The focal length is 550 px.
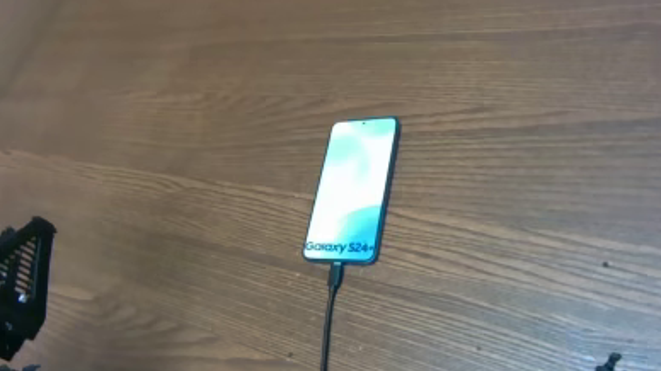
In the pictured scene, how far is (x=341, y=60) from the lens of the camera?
0.654 m

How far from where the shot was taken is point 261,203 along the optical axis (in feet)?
1.954

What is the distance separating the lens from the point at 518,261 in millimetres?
454

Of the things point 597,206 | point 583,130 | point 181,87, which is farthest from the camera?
point 181,87

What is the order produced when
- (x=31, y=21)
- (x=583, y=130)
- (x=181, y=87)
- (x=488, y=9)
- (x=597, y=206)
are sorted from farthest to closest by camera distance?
(x=31, y=21) → (x=181, y=87) → (x=488, y=9) → (x=583, y=130) → (x=597, y=206)

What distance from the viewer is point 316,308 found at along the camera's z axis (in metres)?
0.506

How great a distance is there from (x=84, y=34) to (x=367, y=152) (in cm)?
63.9

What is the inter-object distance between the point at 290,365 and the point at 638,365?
27.3 cm

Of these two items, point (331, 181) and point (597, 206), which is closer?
point (597, 206)

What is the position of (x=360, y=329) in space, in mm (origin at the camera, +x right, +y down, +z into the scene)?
(26, 125, 480)

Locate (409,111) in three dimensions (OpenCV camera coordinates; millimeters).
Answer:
(81, -76, 576)

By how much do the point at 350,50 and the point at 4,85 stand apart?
26.99 inches

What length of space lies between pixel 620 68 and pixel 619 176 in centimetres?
11.1

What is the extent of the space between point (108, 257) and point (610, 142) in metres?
0.548

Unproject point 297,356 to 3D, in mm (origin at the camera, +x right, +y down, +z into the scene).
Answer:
(-30, 153, 491)

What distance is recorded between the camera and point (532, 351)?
16.42 inches

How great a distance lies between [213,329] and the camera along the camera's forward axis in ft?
1.777

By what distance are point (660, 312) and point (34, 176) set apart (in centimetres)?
79.0

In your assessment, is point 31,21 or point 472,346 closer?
point 472,346

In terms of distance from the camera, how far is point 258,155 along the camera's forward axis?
0.632 metres

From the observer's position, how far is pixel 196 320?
21.82 inches

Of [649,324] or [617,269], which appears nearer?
[649,324]

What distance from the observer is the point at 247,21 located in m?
0.769
